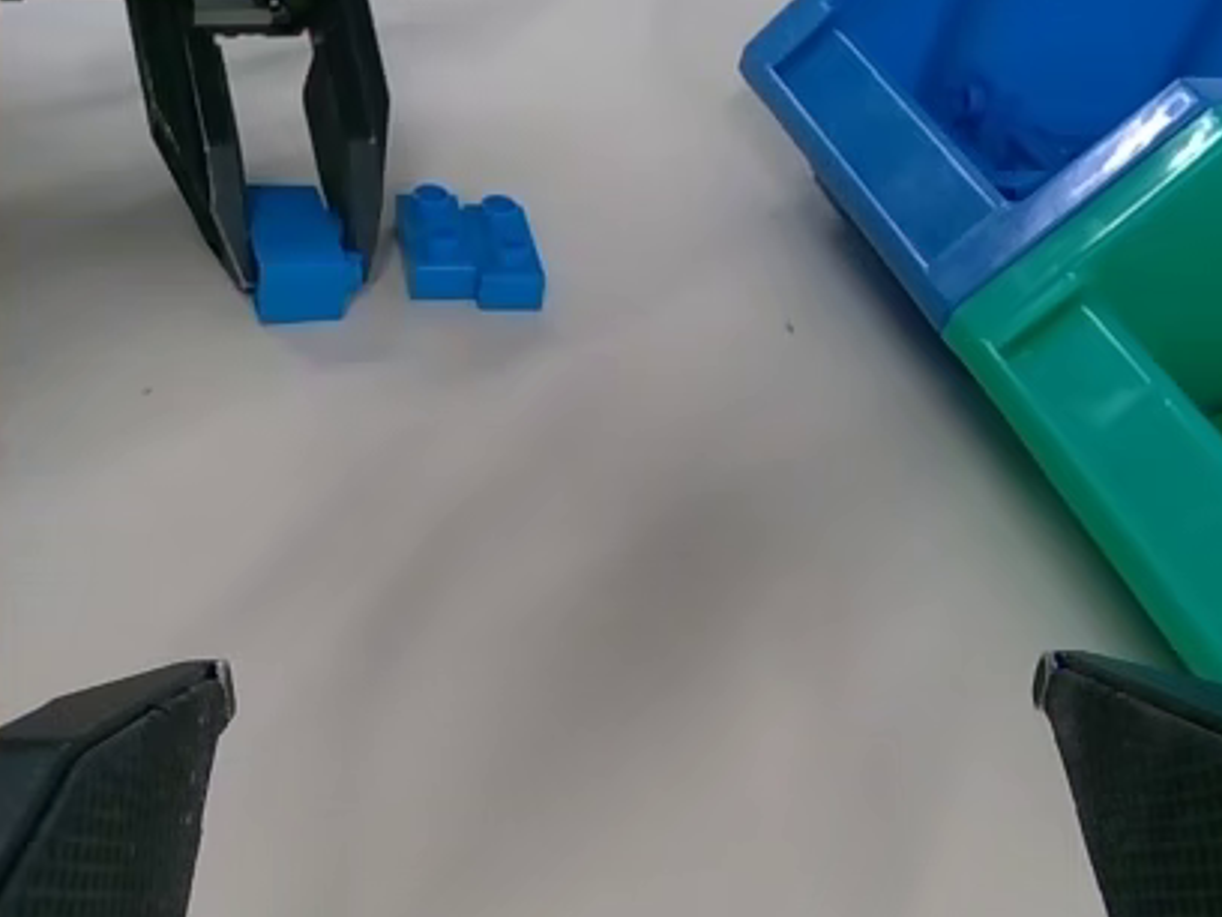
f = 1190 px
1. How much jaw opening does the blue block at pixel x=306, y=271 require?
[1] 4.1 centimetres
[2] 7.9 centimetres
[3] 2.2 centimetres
[3]
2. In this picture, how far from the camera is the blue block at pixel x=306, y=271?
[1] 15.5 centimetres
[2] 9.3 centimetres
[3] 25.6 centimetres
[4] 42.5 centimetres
[3]
